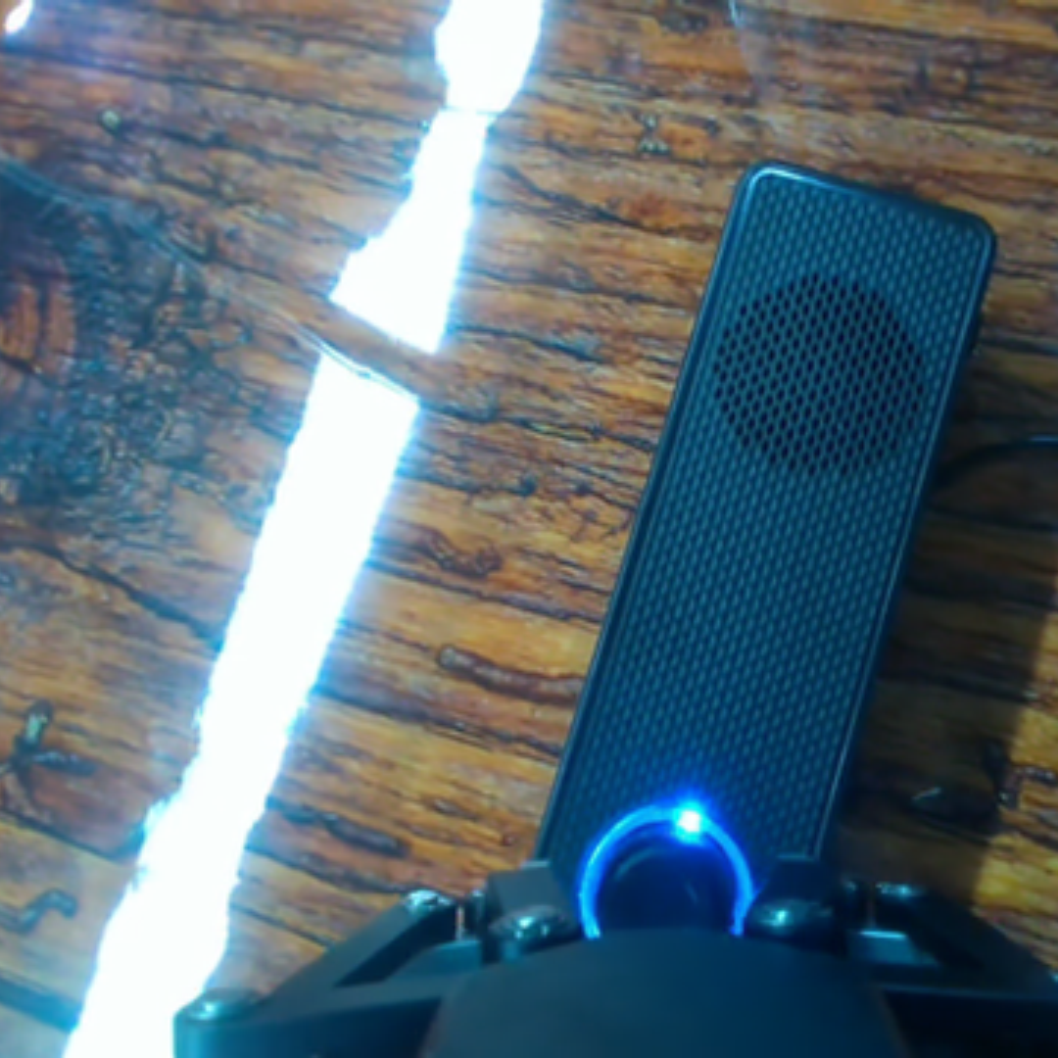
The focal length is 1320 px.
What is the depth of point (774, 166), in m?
0.29
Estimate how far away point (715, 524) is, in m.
0.28
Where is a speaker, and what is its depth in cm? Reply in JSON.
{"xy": [847, 280], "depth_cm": 28.4}
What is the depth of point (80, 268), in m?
0.39
